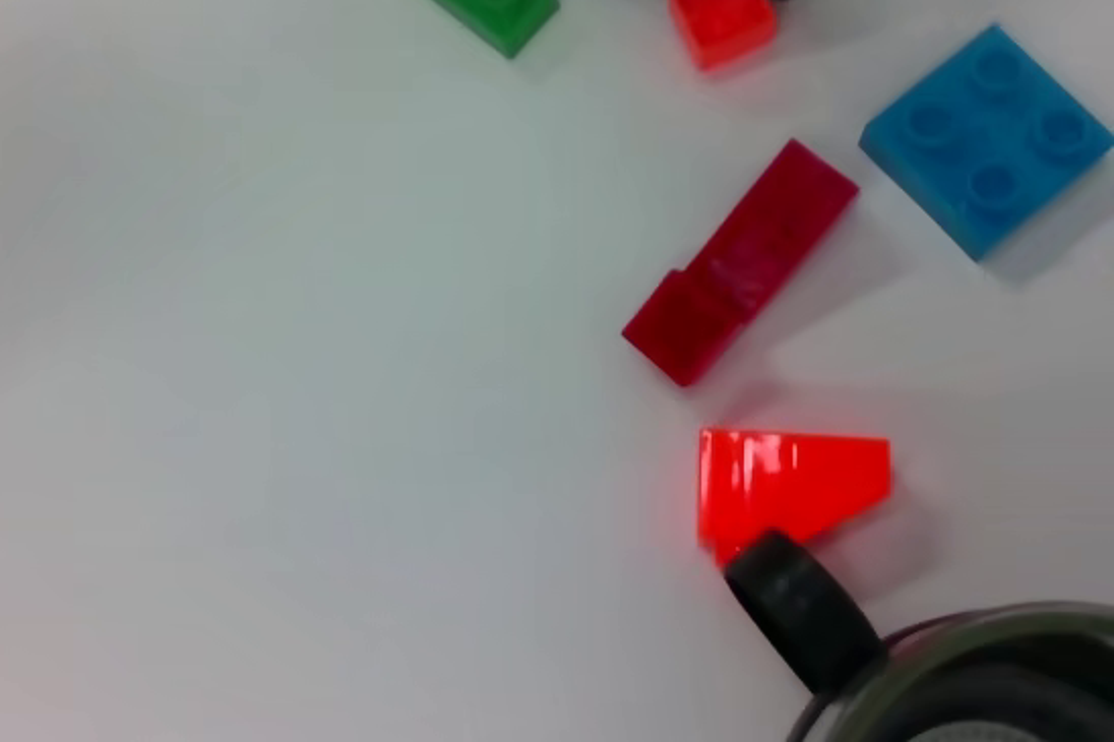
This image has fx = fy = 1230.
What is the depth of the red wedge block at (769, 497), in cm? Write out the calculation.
Actual size: about 3.0 cm
Endpoints: (700, 496), (881, 501)
Size in the image = sqrt((881 - 700)^2 + (501 - 496)^2) = 181 px
Distance from the camera = focal length * actual size / size in the image = 1230 * 3.0 / 181 = 20.4 cm
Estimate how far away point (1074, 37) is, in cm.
24.2
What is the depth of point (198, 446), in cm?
24.8
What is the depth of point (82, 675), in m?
0.239
